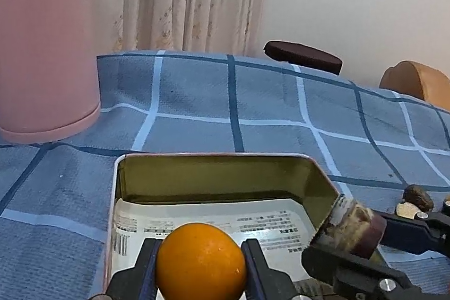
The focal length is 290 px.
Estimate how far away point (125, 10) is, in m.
1.105
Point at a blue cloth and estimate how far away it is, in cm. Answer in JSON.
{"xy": [15, 238], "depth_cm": 17.3}
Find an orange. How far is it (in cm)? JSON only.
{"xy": [201, 272], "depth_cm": 9.3}
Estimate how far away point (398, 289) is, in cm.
8.4
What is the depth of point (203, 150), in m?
0.298
